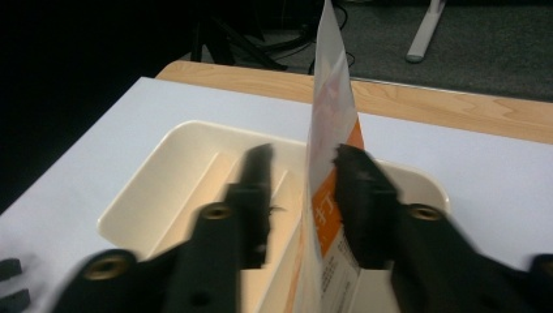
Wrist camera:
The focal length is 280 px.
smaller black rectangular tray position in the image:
Smaller black rectangular tray not found.
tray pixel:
[157, 176]
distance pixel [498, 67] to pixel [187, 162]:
132.2 cm.
